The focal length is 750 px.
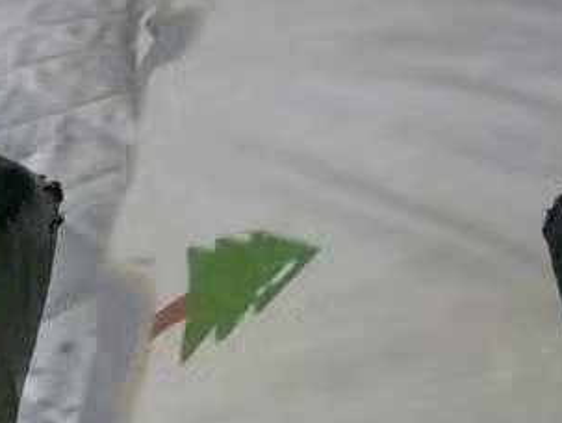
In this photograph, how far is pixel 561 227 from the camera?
10.5 centimetres

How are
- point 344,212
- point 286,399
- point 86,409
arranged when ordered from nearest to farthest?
point 286,399
point 344,212
point 86,409

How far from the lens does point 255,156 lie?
25.1cm

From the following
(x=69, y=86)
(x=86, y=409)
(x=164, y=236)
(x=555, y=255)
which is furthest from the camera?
(x=69, y=86)

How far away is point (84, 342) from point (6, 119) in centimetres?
26.3

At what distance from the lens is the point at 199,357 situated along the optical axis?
0.209 meters

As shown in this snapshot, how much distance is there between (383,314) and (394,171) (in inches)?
1.94

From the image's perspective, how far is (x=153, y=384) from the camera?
21.5cm

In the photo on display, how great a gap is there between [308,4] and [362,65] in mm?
72

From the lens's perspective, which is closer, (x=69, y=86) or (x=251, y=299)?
(x=251, y=299)

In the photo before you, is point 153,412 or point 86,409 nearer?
point 153,412

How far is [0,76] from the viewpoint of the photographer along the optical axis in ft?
2.077

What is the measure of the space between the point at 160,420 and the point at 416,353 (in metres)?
0.074

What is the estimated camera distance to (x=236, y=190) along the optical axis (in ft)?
0.802

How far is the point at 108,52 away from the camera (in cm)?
70.0

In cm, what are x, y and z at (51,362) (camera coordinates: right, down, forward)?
(-10.9, 7.1, 35.8)

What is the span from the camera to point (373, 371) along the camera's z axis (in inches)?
6.91

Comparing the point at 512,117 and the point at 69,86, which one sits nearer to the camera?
the point at 512,117

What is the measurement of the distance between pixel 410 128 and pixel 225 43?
132 millimetres

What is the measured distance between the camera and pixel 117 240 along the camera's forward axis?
28.3cm

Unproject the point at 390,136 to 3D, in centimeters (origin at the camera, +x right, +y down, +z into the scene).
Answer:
(3.3, -2.3, 22.9)

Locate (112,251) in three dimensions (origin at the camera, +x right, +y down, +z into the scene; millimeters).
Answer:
(-63, 15, 283)

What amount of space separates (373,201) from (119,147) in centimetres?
36.6
